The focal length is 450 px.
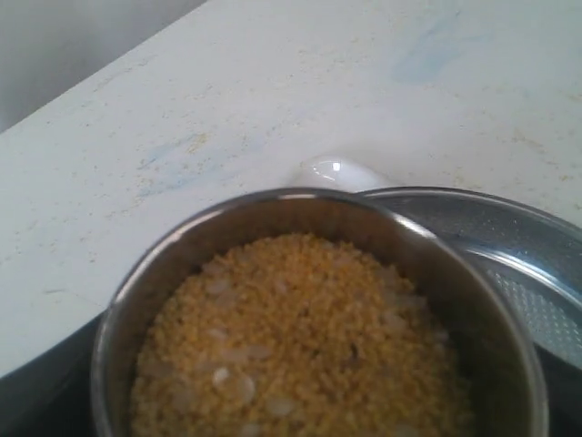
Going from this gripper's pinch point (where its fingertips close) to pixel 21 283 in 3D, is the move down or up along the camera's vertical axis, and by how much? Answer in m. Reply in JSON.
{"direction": "down", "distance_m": 0.026}

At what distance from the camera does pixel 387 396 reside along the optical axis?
7.1cm

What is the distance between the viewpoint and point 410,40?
0.40 m

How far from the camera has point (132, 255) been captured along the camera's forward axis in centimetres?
30.4

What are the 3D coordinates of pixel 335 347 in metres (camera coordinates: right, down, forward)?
(0.009, 0.028, 0.084)

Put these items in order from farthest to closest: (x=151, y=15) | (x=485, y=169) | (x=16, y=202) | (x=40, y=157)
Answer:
(x=151, y=15)
(x=40, y=157)
(x=16, y=202)
(x=485, y=169)

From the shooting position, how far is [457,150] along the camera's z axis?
12.04 inches

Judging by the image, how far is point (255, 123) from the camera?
36.6 cm

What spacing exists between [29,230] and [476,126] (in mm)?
335

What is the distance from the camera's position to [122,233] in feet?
1.04

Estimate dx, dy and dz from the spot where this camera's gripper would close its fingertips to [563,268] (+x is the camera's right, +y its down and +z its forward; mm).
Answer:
(124, 0, 89)

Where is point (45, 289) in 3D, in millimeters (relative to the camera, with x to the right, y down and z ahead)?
(-163, 60, 301)

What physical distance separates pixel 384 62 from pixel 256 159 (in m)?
0.14

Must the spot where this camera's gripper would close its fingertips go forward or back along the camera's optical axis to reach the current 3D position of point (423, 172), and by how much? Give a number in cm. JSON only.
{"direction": "forward", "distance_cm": 18.1}

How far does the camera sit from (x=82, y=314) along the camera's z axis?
28.2 cm

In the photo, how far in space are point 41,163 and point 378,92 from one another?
0.953ft

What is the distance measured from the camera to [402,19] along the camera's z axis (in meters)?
0.42

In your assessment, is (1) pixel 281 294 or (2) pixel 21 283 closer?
(1) pixel 281 294

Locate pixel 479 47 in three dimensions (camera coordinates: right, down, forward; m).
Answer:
(0.156, -0.124, 0.372)

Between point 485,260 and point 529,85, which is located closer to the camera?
point 485,260

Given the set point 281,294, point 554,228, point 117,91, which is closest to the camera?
point 281,294

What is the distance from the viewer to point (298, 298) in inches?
3.66

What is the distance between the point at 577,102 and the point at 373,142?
0.460 feet

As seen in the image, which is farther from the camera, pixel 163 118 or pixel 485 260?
pixel 163 118

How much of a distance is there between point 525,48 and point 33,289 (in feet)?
1.33

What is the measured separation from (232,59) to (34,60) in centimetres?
20.7

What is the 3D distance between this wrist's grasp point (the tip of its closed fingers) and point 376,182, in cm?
17.7
